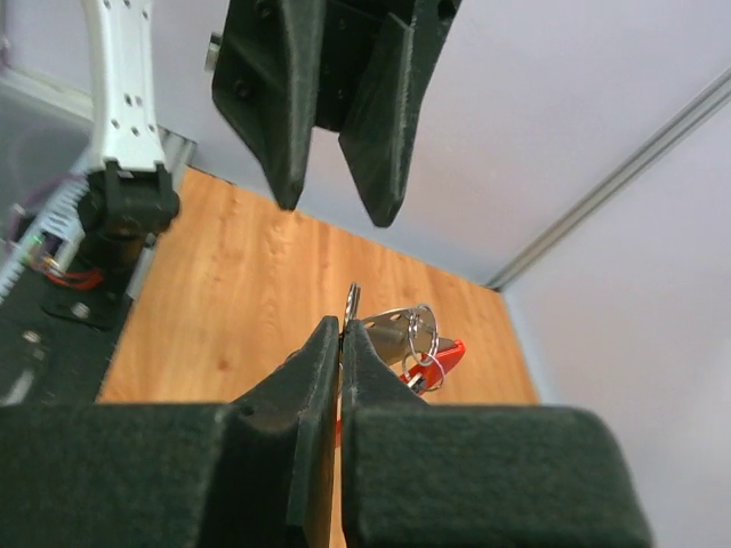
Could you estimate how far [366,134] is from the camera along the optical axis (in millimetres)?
169

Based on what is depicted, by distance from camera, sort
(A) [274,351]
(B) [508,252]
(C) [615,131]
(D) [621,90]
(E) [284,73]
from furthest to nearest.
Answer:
(B) [508,252], (C) [615,131], (D) [621,90], (A) [274,351], (E) [284,73]

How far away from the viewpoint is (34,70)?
2.170 ft

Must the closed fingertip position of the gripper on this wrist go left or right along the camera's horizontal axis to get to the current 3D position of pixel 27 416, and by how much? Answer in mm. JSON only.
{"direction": "left", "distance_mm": 19}

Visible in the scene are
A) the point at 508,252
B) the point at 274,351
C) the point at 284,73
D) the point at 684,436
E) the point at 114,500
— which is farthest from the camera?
the point at 508,252

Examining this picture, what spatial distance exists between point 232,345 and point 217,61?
0.440m

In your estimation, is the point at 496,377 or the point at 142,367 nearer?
the point at 142,367

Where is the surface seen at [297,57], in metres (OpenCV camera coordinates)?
(-0.019, -0.063, 0.131)

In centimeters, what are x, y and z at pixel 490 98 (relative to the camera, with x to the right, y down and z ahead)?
(21.7, -29.1, 74.6)

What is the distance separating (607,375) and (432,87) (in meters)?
0.573

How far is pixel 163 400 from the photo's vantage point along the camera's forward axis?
47.0cm

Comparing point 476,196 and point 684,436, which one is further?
point 476,196

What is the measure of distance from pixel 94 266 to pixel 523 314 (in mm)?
817

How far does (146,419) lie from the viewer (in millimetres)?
33

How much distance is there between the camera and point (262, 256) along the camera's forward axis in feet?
2.254

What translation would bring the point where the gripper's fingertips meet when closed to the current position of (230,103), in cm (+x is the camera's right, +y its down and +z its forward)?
(-4.4, -8.4, 2.0)

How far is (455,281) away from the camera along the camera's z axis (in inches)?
37.23

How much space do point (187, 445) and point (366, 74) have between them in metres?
0.176

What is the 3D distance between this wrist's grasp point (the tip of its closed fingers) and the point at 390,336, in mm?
16

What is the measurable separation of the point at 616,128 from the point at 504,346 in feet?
1.494

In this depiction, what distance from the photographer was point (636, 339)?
73.6 centimetres

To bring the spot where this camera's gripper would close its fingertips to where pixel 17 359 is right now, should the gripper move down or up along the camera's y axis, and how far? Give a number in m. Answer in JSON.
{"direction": "down", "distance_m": 0.064}

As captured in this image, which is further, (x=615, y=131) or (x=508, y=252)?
(x=508, y=252)

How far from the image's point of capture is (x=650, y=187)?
2.645ft

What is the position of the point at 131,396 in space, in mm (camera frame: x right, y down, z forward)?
(-238, 130, 455)

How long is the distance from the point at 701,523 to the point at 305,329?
0.589 meters

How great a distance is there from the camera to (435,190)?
2.858 feet
